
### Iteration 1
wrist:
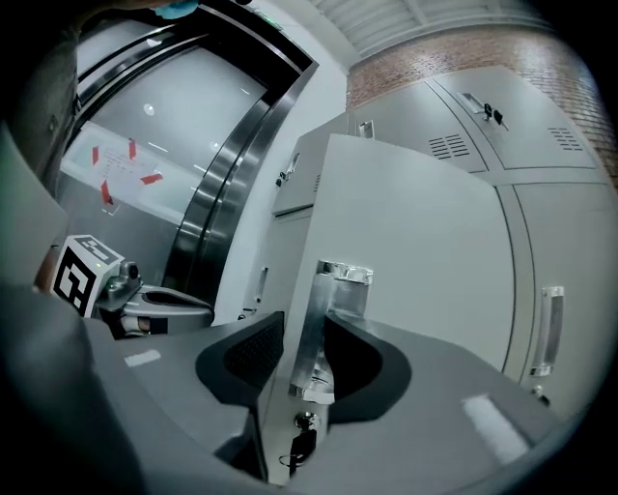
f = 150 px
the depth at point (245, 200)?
~46.7 cm

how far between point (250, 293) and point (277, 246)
~18.7 cm

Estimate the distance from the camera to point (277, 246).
~43.2 cm

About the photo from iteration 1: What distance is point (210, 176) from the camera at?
~56.1 cm


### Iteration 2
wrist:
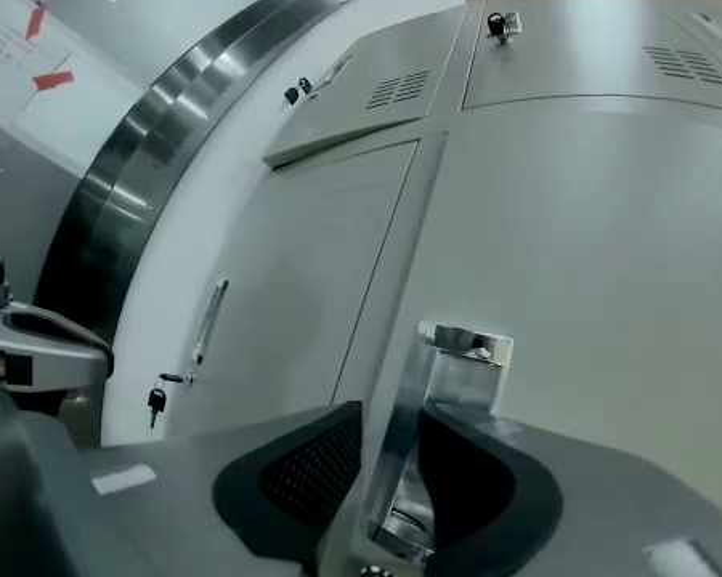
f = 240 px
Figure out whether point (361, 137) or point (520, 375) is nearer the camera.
point (520, 375)

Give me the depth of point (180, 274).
~31.5 cm

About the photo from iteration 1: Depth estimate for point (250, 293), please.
~45.0 cm

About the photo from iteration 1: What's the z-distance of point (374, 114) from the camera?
~33.8 cm

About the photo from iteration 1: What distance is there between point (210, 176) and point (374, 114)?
~69.6 cm

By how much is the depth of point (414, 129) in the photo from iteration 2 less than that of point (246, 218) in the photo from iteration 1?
28.6 cm

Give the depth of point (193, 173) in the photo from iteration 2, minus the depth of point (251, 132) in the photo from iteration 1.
-39.5 cm

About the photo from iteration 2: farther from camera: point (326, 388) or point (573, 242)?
point (326, 388)

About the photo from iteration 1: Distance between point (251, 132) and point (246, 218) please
~61.4 cm

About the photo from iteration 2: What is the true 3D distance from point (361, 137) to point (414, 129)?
~7.0 cm

